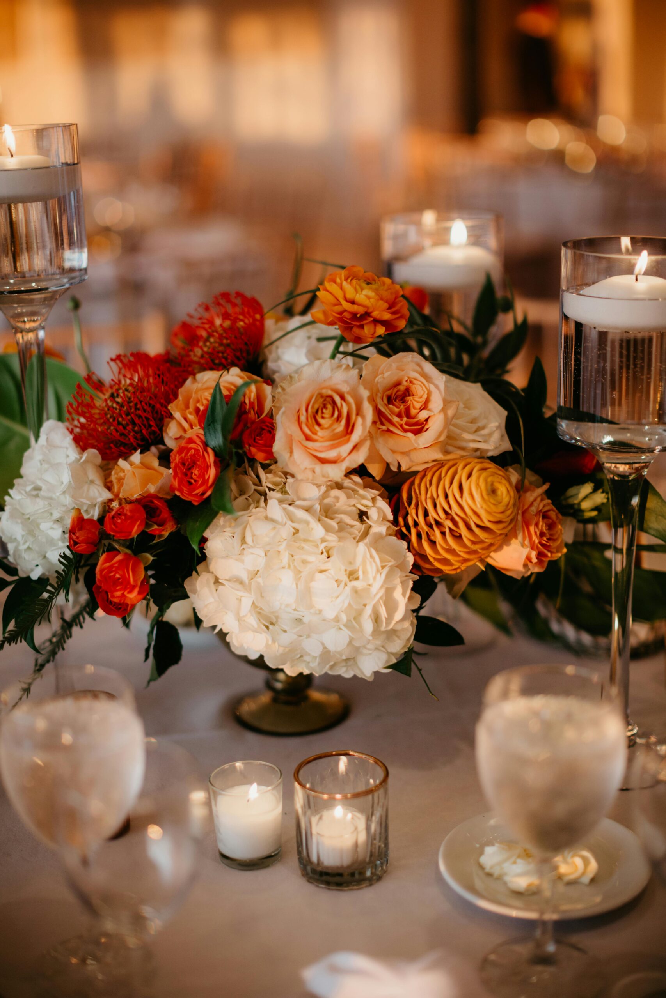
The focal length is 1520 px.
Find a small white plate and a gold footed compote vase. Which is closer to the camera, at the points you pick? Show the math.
Small white plate: at (565, 896), depth ~ 95.1 cm
Gold footed compote vase: at (288, 704), depth ~ 119.8 cm
Compare the depths: 95.1 < 119.8
Answer: small white plate
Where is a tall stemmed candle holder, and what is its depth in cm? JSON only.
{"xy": [444, 257], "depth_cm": 139.2}
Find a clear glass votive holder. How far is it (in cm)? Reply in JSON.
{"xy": [341, 820], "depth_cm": 98.3}
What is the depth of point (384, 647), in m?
1.040
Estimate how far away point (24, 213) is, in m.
1.126
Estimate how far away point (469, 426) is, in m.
1.069
